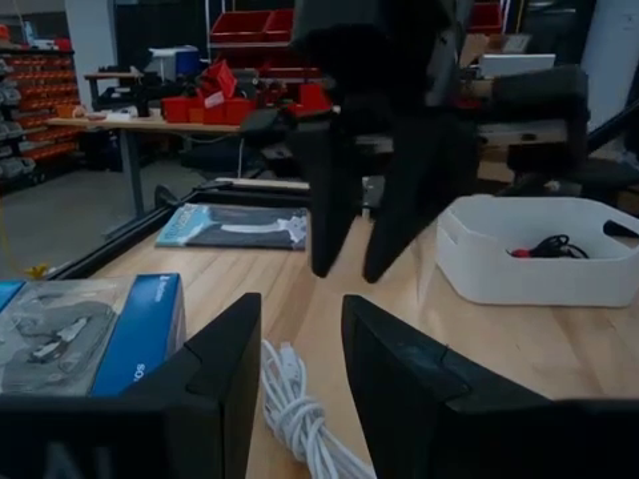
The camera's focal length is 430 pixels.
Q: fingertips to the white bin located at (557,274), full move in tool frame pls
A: right: 28.5 centimeters; down: 12.5 centimeters; forward: 30.7 centimeters
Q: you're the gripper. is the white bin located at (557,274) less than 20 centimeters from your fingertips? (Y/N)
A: N
